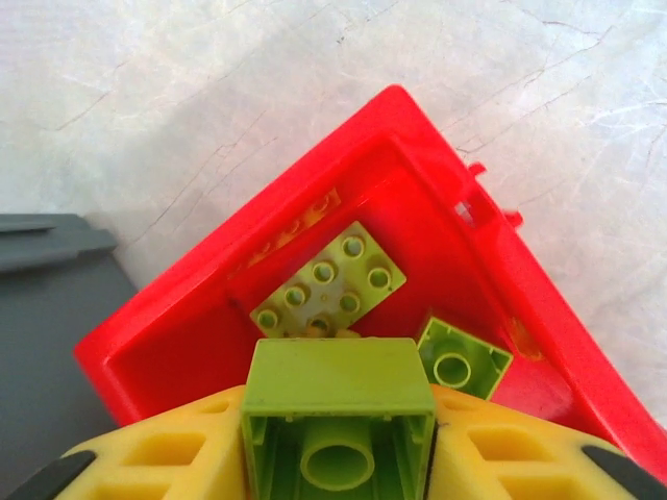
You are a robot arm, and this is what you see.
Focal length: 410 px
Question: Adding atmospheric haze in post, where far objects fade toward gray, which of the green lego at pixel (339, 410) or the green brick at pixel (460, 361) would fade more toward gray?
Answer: the green brick

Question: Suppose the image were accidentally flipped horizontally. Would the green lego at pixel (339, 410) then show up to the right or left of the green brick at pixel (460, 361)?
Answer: right

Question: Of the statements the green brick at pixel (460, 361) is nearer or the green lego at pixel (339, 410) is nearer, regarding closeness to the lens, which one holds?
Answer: the green lego is nearer

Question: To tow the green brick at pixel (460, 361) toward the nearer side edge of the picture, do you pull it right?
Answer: yes

